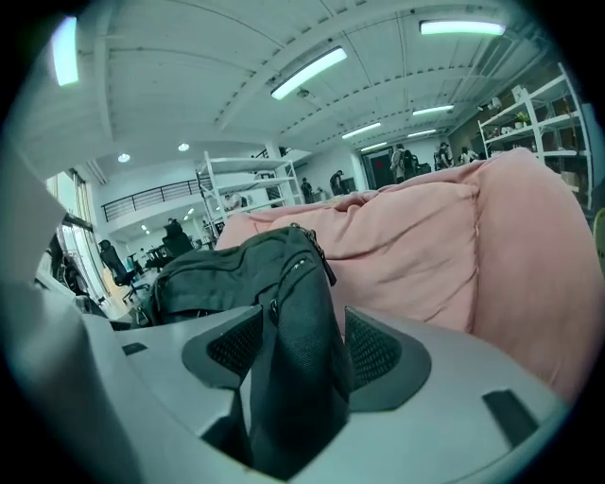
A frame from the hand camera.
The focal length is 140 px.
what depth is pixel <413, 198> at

16.8 centimeters.

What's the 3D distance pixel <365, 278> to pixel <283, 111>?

379.2 centimeters.

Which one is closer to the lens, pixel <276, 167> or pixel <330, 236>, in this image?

Pixel <330, 236>.

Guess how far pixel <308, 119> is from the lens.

307.8 centimeters.

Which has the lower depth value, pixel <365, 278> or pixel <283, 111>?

Pixel <365, 278>.

